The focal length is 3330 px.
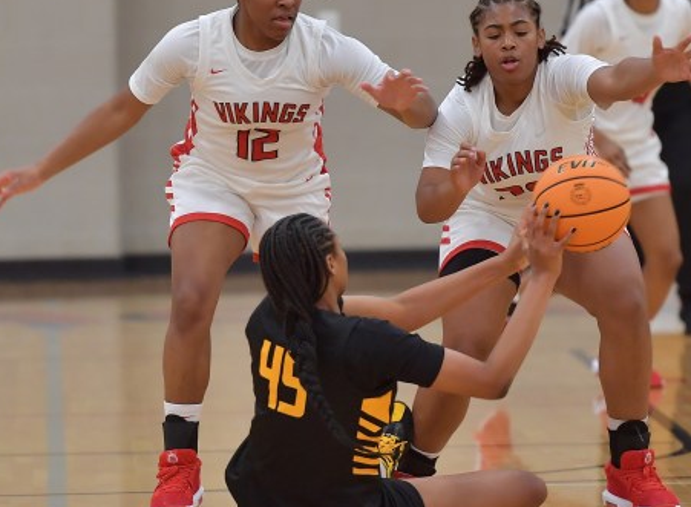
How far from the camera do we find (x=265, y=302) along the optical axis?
29.6 feet

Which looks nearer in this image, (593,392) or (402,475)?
(402,475)

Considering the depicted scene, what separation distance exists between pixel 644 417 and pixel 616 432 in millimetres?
97

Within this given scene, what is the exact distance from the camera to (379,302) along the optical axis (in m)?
9.20

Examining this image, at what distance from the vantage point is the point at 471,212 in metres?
10.8

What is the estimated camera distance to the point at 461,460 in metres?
12.3

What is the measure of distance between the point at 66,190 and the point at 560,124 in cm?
1417

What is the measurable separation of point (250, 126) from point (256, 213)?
35 centimetres

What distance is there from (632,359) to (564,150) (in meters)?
0.71

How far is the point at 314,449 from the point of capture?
8747 millimetres

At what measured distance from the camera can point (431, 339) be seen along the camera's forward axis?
58.3 ft

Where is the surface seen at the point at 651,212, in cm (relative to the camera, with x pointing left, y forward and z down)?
(-142, 1540, -19)

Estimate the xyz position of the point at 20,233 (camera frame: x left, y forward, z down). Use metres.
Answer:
(2.37, 24.34, -0.15)

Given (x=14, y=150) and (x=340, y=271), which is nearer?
(x=340, y=271)

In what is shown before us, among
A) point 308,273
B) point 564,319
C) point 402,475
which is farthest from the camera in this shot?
point 564,319

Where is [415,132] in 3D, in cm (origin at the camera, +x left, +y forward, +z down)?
(-53, 2502, -91)

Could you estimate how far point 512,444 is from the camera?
12.8 meters

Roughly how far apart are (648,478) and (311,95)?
174 cm

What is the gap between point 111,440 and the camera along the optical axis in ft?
43.1

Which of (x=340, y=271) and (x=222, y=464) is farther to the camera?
(x=222, y=464)

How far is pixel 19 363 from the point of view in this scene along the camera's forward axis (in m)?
17.1

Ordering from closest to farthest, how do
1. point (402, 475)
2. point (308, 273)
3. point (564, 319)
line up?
point (308, 273) → point (402, 475) → point (564, 319)

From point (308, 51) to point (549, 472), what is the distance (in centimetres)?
188
